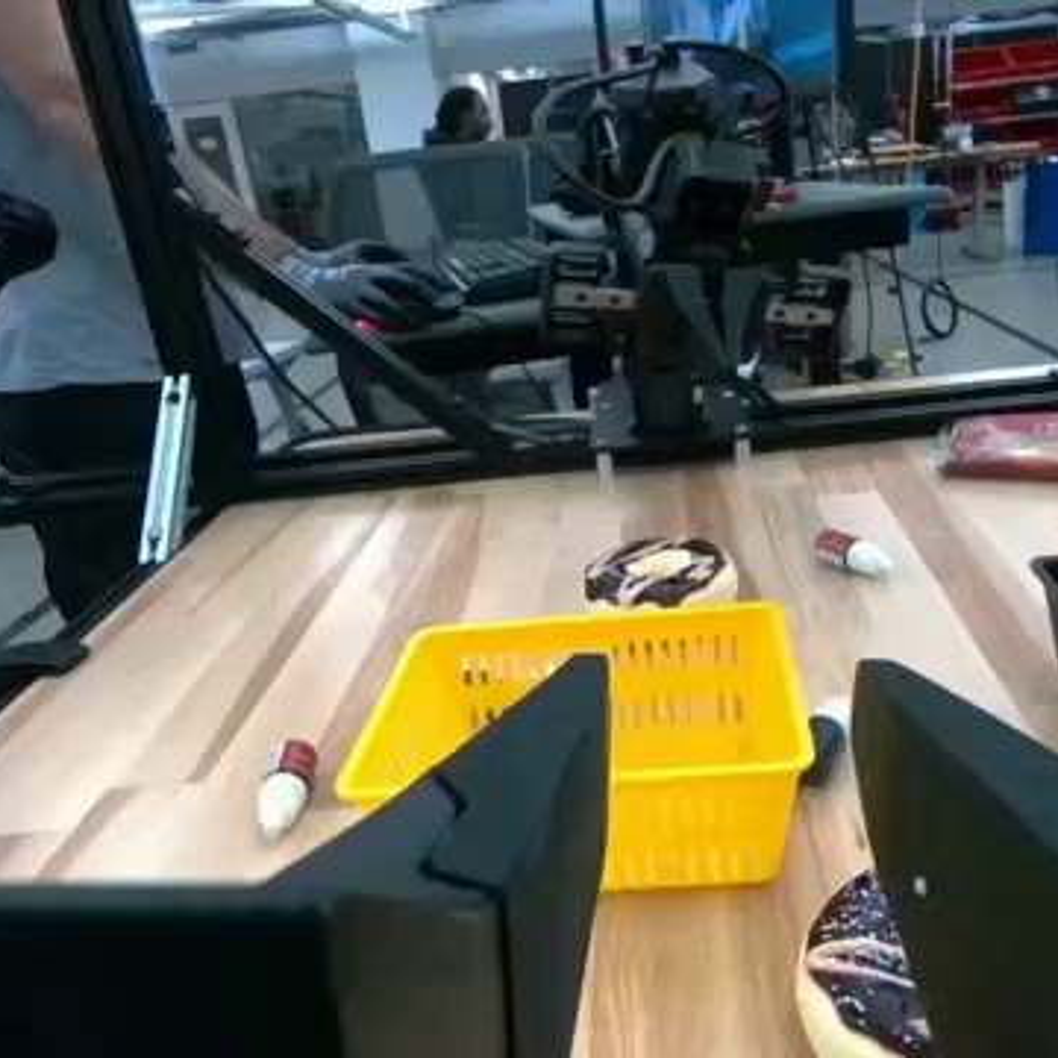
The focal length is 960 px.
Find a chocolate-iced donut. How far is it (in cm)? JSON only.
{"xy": [659, 574], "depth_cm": 49.3}
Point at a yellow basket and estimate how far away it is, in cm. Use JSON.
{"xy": [724, 836], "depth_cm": 30.1}
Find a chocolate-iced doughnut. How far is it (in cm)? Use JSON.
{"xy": [856, 994], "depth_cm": 24.5}
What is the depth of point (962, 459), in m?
0.659
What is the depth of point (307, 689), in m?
0.478
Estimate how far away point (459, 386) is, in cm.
110.6
